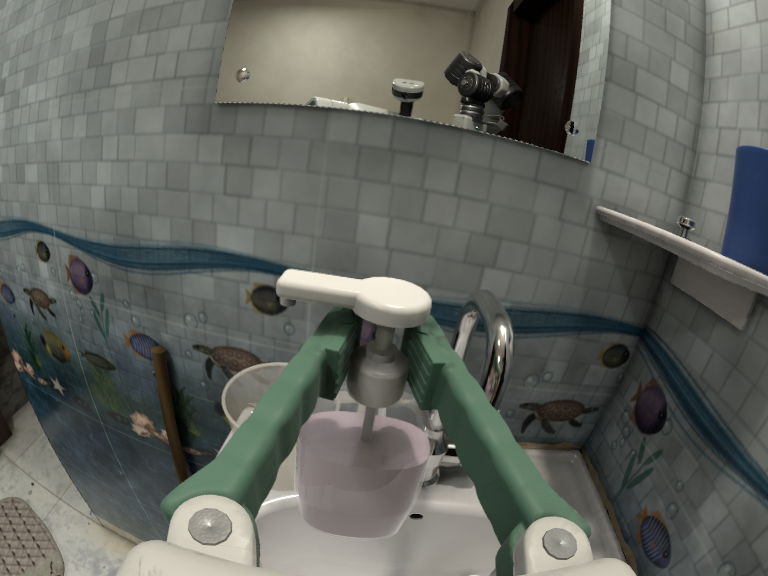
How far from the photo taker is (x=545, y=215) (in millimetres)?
340

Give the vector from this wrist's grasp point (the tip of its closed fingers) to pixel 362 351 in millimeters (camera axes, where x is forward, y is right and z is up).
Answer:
(-14, -8, -4)

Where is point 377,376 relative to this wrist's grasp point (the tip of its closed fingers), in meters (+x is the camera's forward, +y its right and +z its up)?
(-0.027, -0.001, -0.013)

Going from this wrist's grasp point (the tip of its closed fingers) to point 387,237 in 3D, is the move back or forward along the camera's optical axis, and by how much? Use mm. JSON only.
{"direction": "forward", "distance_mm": 186}

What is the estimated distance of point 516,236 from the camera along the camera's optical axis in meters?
0.350

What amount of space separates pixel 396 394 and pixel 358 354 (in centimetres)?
2.5

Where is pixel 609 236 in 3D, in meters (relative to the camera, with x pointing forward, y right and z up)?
(0.340, 0.253, 0.058)

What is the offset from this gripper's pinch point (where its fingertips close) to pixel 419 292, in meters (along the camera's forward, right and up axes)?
(-0.026, 0.017, 0.023)

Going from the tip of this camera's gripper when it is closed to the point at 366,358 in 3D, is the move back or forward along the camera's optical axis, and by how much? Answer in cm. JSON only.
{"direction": "back", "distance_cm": 2.0}

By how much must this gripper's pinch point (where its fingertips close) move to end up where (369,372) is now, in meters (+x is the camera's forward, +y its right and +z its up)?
(-0.026, -0.005, -0.011)

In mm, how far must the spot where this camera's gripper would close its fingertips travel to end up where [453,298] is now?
220

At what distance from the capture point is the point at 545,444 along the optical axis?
1.490ft

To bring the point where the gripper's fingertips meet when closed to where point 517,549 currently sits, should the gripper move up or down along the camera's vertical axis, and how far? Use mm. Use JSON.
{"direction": "down", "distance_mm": 36}

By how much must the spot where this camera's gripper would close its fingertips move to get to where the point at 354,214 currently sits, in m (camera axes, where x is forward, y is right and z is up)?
(0.180, -0.028, 0.099)

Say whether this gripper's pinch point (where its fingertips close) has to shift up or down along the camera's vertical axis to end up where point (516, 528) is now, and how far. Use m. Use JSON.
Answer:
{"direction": "down", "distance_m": 0.037}

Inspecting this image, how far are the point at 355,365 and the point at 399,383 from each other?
0.021m

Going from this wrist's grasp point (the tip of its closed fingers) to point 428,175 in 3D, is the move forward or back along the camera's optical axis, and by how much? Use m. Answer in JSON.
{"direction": "forward", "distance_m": 0.160}

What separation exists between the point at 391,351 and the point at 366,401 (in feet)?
0.083

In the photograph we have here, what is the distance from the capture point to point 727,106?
8.84 inches

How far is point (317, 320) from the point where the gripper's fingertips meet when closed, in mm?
239
